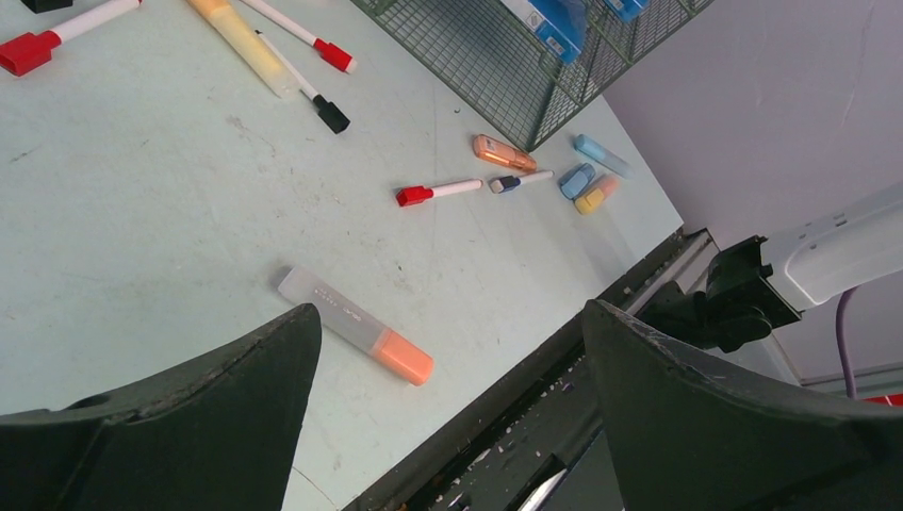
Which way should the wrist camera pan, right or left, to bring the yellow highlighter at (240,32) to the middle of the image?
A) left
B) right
A)
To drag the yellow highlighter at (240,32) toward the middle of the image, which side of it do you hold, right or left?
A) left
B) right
B)
